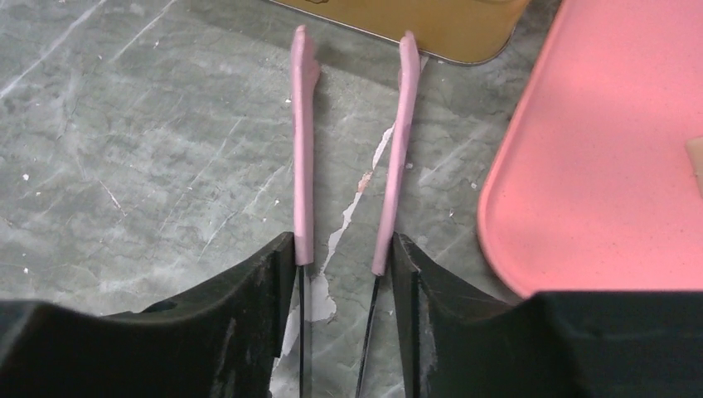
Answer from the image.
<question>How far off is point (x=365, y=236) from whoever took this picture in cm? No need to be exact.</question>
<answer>approximately 16 centimetres</answer>
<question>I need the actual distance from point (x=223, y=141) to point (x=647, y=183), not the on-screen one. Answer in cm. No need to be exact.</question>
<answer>approximately 19 centimetres</answer>
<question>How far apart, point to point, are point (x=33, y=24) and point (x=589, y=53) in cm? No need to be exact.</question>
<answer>approximately 27 centimetres</answer>
